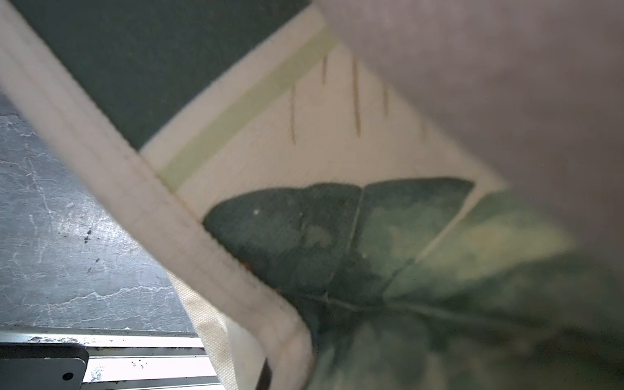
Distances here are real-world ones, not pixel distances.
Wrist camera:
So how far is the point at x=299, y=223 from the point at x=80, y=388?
0.254 m.
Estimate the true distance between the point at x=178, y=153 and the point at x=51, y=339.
0.219 m.
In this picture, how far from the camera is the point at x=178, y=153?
0.058 m.
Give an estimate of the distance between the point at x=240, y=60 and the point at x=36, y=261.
0.203 m.
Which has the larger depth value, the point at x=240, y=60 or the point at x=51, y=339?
The point at x=51, y=339.
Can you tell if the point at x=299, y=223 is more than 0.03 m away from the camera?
Yes.
